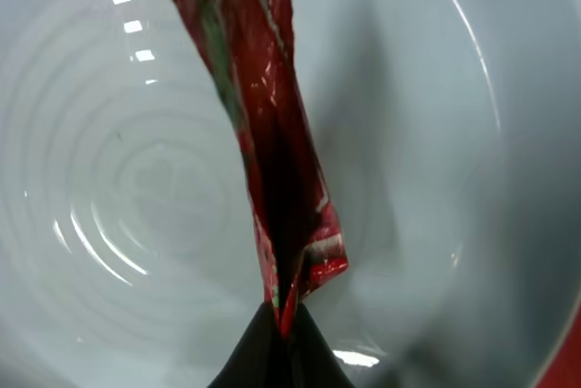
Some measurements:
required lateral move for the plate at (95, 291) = Left.
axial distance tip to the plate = 0.4 in.
